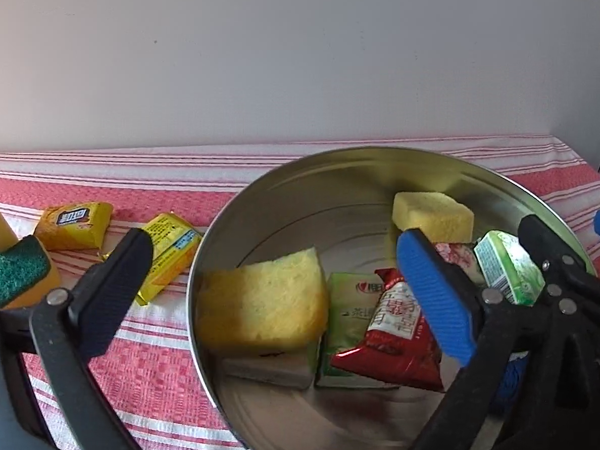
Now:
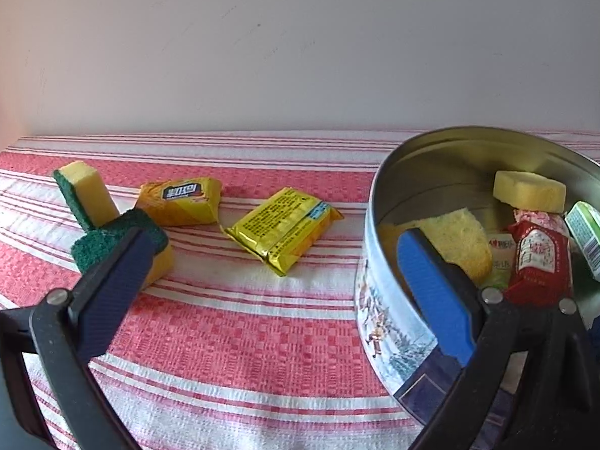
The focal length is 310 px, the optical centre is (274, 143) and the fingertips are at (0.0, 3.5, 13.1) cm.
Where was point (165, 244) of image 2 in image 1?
[48, 271]
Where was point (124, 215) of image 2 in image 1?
[20, 242]
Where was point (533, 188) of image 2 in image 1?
[429, 217]
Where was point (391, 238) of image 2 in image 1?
[214, 286]
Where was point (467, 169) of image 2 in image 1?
[372, 188]
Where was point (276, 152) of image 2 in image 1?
[171, 171]
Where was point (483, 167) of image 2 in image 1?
[389, 185]
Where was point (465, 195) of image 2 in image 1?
[363, 217]
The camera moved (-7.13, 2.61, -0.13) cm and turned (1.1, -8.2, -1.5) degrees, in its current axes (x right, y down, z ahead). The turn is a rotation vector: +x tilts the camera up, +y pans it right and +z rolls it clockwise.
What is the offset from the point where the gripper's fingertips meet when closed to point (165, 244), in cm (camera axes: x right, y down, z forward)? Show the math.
Match in image 1: (48, 271)
Lens distortion: too large to triangulate
Depth by eye: about 18.9 cm
Right of the camera: about -7.2 cm
Down from the camera: about 6.7 cm
From the fingertips = (right, down, depth) - fingertips = (-7.2, 6.7, 18.9) - (0.0, 3.5, 13.1) = (-7.2, 3.2, 5.8) cm
Between the fingers? no
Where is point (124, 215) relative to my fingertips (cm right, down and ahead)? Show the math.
Match in image 1: (20, 242)
Lens distortion: too large to triangulate
Depth by eye: about 21.0 cm
Right of the camera: about -11.3 cm
Down from the camera: about 5.4 cm
From the fingertips = (right, down, depth) - fingertips = (-11.3, 5.4, 21.0) - (0.0, 3.5, 13.1) = (-11.3, 1.9, 7.9) cm
Between the fingers? no
